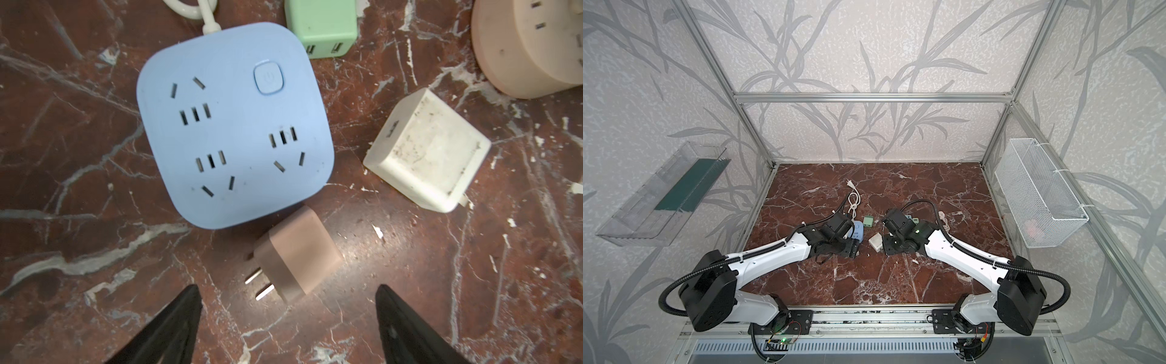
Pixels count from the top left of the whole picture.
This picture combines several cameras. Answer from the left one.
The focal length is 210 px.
estimated width of the square pale-blue plastic socket block near <233, 125> (inches): 3.9
